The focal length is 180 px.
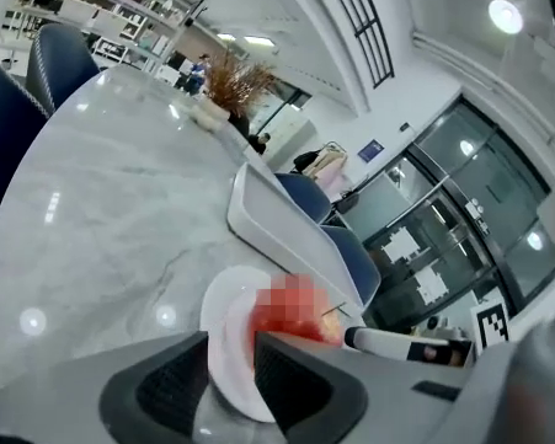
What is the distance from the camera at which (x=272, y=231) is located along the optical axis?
0.325 meters

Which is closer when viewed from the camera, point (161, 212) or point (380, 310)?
point (161, 212)

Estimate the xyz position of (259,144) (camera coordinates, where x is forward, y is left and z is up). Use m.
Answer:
(3.807, 0.339, 1.623)

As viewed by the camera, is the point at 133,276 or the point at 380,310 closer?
the point at 133,276

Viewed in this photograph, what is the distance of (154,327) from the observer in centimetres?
9.2

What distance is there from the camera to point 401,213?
3.303 metres

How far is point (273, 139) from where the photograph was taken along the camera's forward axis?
166.33 inches

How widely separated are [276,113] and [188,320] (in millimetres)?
5799

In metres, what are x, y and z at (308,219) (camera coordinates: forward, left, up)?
(0.533, -0.086, 0.007)

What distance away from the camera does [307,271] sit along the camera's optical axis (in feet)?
0.934

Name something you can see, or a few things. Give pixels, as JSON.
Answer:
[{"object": "apple", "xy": [292, 315]}, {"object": "plate", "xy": [220, 338]}]

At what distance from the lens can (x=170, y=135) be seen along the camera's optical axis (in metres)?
0.315

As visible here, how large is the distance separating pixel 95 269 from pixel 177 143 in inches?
11.92

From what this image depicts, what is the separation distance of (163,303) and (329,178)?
360.0cm

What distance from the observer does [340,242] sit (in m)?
0.792

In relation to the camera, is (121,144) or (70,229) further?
(121,144)

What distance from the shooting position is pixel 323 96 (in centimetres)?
424.3

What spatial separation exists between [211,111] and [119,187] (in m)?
0.424
